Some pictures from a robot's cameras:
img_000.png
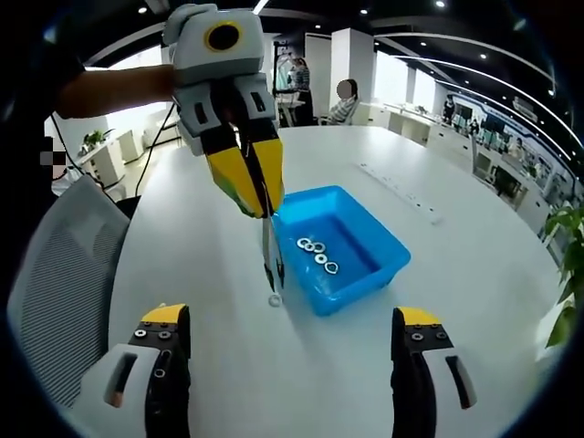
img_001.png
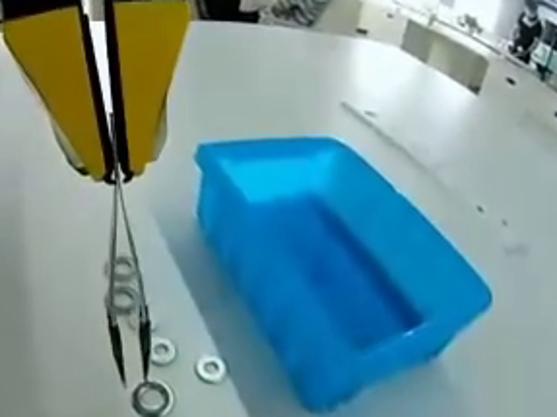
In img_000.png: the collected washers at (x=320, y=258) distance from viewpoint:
9.8 inches
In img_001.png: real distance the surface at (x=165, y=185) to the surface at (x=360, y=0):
144.9 inches
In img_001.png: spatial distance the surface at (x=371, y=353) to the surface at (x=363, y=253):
5.5 inches
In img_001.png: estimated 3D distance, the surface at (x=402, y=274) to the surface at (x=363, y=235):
1.7 inches
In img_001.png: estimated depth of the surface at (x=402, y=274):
10.4 inches
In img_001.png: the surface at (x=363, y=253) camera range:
11.3 inches
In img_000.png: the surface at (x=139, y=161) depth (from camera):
110.0 inches
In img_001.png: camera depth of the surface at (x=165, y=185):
11.8 inches
